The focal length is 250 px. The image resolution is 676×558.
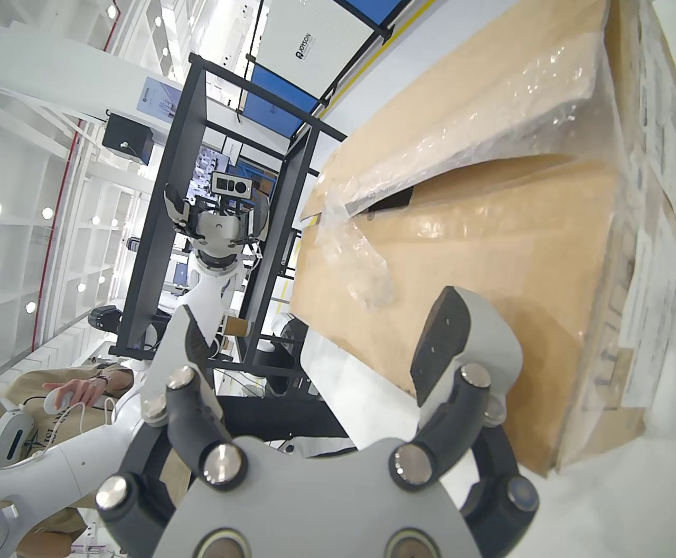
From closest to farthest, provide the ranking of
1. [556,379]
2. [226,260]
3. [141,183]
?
[556,379], [226,260], [141,183]

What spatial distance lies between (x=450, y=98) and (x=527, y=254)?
12.0 cm

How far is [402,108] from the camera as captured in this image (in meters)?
0.21

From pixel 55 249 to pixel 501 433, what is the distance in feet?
18.48

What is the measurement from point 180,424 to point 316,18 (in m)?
2.91

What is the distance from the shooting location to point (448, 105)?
0.16m

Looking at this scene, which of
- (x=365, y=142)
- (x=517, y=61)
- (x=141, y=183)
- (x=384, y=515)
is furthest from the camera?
(x=141, y=183)

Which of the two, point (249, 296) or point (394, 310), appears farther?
point (249, 296)

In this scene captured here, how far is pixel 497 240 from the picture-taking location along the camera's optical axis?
12.1 cm

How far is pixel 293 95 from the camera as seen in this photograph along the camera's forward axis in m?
2.77

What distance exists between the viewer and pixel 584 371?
84 mm

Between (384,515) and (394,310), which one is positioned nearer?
(384,515)

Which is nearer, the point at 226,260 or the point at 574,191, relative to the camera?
the point at 574,191

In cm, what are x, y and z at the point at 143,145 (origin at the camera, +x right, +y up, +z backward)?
(-220.9, 164.9, -288.7)

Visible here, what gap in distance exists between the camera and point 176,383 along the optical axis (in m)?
0.08

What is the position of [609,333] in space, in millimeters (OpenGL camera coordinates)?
(98, -17, -82)

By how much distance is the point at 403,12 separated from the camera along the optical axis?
5.999 feet

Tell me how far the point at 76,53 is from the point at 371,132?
13.808ft

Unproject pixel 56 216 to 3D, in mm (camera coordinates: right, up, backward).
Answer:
(-4180, 1048, -3634)

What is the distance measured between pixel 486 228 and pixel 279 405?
1.07 m

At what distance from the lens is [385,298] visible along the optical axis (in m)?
0.18

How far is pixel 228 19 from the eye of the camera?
3553 mm

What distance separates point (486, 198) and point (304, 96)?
3.36 meters
